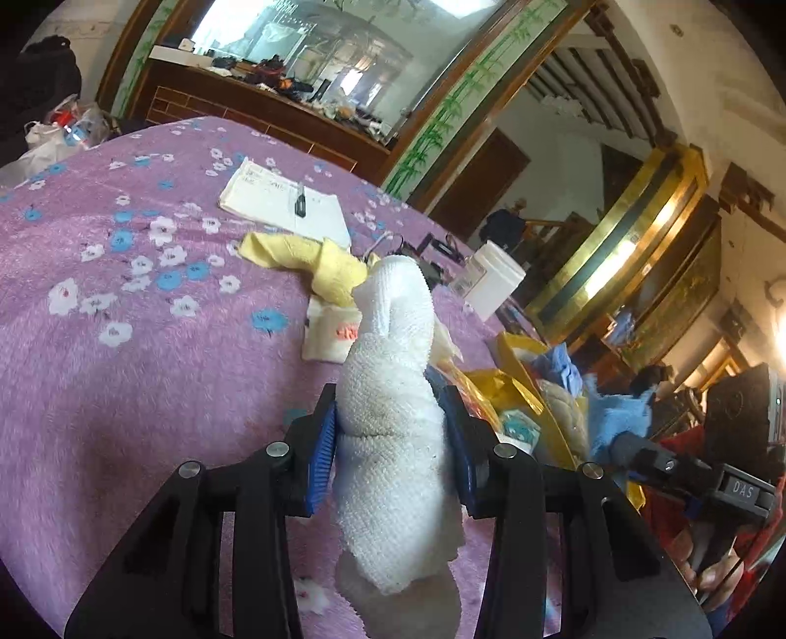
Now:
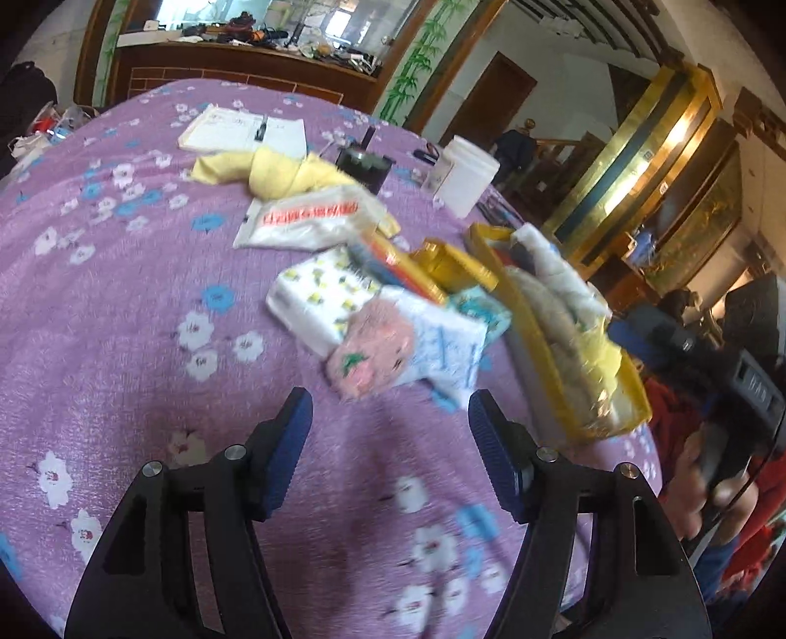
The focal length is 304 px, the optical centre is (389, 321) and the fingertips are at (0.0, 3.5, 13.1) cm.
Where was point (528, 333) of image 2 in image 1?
[557, 447]
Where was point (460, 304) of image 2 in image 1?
[504, 422]
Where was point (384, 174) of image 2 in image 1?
[434, 284]
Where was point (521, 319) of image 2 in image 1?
[552, 434]
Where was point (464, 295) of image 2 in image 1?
[507, 414]
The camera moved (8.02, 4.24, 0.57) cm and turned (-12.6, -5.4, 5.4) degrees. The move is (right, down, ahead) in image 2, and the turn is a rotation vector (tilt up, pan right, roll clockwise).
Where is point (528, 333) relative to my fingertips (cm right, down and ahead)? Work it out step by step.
Match in image 1: (557, 447)
Lens distortion: too large to triangulate
Depth by eye ≈ 25.6 cm
Right of the camera ≈ 12.7 cm
Down from the camera ≈ 1.1 cm
From the fingertips = (right, down, depth) - fingertips = (12.7, 1.1, 25.6) - (0.0, 3.5, 13.1) = (12.7, -2.4, 12.5) cm
Between the fingers? no
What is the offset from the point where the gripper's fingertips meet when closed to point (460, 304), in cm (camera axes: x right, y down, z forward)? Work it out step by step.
Match in image 1: (504, 422)
Lens distortion: too large to triangulate
Depth by eye ≈ 26.1 cm
Right of the camera = (x - centre x) · depth / focal length = (460 - 389) · 26.1 / 304 = 6.1 cm
Down from the camera = (y - centre y) · depth / focal length = (304 - 321) · 26.1 / 304 = -1.5 cm
From the fingertips = (right, down, depth) - fingertips = (6.1, -1.5, 26.1) - (0.0, 3.5, 13.1) = (6.1, -5.0, 13.0) cm
Between the fingers? no
